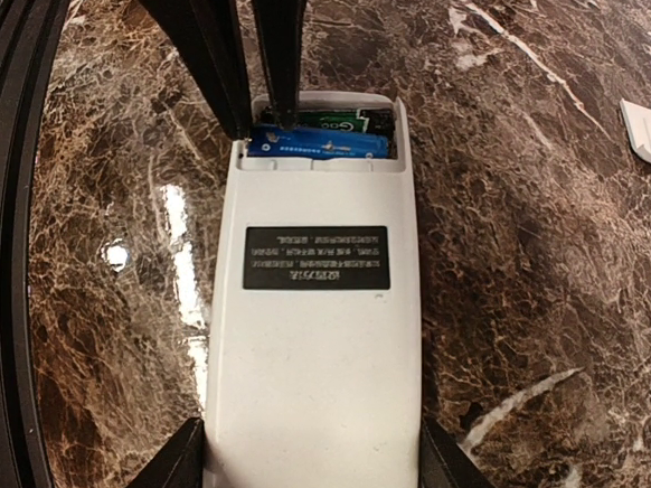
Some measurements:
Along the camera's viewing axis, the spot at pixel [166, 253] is 11.8 cm out.
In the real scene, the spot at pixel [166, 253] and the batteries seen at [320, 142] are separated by 6.1 cm, point to point.
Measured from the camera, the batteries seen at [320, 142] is 11.0 cm away.
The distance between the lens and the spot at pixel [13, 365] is 10.6 cm.
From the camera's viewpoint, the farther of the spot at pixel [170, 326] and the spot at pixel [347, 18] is the spot at pixel [347, 18].
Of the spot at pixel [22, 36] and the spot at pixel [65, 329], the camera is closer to the spot at pixel [65, 329].
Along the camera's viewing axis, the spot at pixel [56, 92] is 14.8 cm out.
